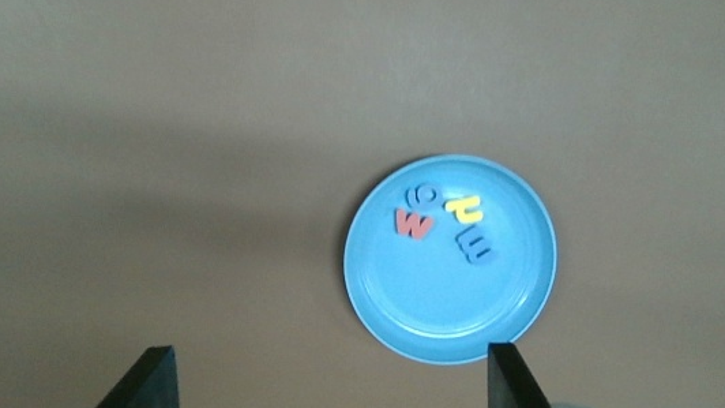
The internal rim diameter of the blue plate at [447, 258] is 0.19 m.
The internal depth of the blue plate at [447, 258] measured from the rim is 0.02 m.
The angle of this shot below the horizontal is 79°.
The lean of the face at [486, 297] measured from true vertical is 86°.
